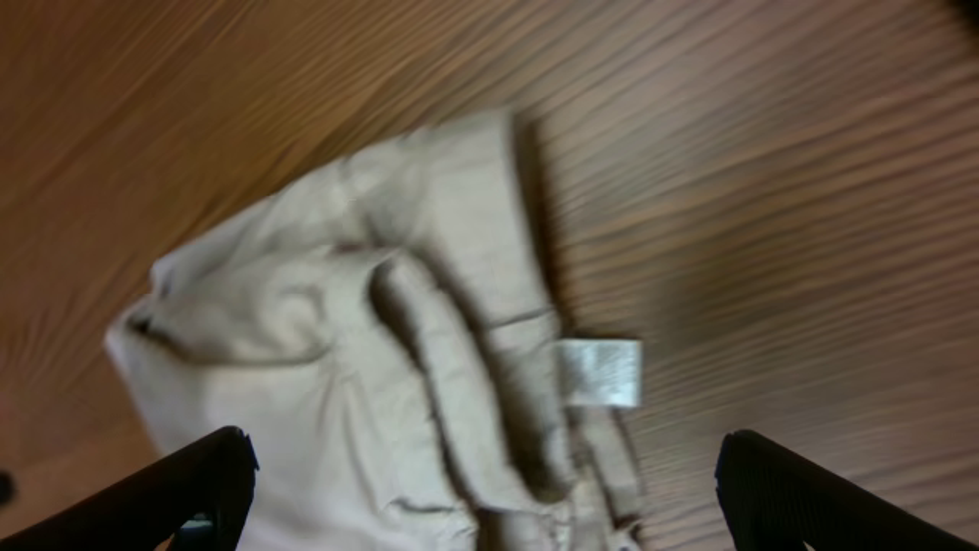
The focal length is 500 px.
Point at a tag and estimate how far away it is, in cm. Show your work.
Location: (603, 361)
Endpoints: (600, 340), (600, 404)
Span in pixels = 404 - 340 = 64 px
Actual span ≈ 3.7 cm
Distance = focal length × actual span / span in pixels = 500 × 3.7 / 64 = 28.9 cm
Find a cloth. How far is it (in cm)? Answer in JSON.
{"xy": [341, 328], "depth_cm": 23.3}
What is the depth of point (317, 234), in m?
0.257
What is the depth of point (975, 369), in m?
0.215
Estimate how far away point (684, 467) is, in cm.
26.7
